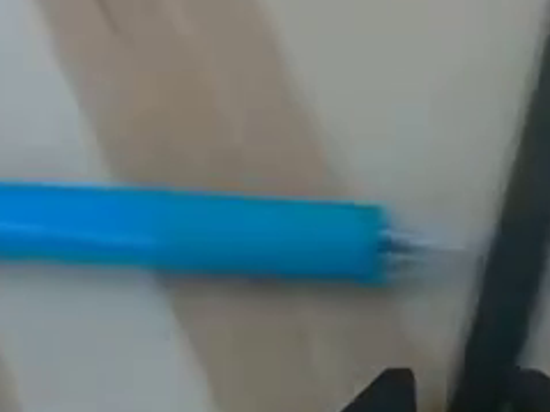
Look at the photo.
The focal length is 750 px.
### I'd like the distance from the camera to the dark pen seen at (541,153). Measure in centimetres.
11.8 centimetres.

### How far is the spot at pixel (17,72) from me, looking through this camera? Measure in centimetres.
15.7 centimetres.

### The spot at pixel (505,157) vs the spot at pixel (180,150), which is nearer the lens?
The spot at pixel (505,157).

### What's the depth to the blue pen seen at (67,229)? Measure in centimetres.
13.5 centimetres.

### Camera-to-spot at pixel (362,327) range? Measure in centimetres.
12.4 centimetres.

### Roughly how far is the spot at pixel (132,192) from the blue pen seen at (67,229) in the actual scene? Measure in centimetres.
1.3 centimetres.

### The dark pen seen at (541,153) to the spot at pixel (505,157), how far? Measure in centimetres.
0.6 centimetres.

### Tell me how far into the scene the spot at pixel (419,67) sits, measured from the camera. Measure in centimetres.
12.8 centimetres.

